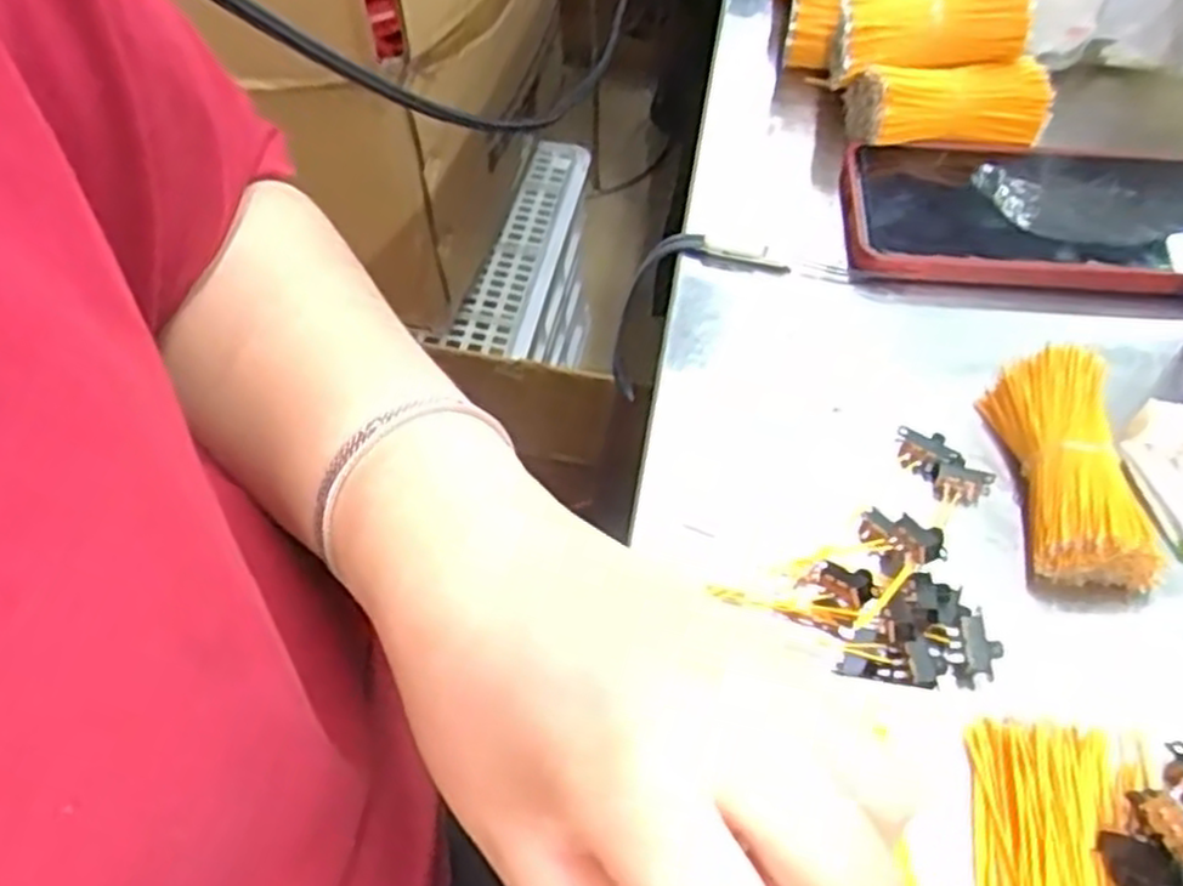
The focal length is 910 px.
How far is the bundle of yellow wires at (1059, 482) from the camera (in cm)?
30.6
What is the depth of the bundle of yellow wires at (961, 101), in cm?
41.7
